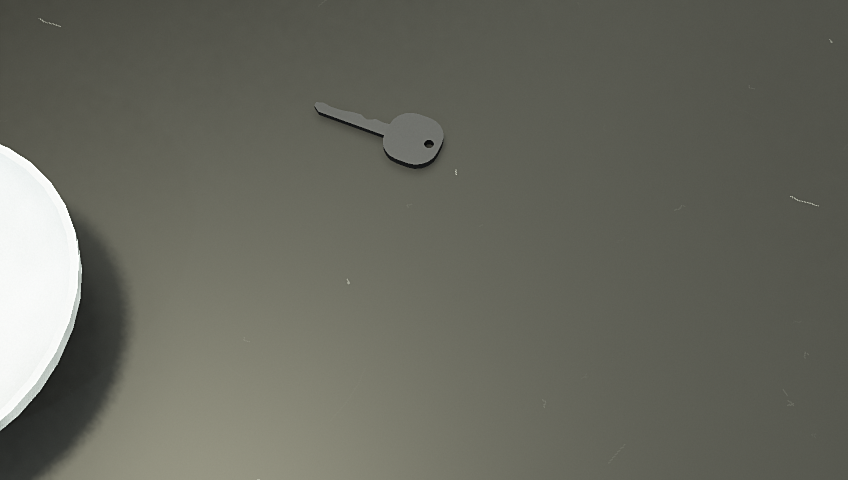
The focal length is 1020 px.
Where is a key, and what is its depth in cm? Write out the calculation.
Position in the image: (396, 134)
Edge pixels: (315, 108), (440, 149)
Span in the image = sqrt((440 - 315)**2 + (149 - 108)**2) = 132 px
Physical span ~ 5.6 cm
Distance = focal length * physical span / span in the image = 1020 * 5.6 / 132 = 43.3 cm
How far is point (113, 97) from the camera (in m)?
0.437
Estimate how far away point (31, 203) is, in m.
0.390
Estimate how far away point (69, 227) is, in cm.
36.7
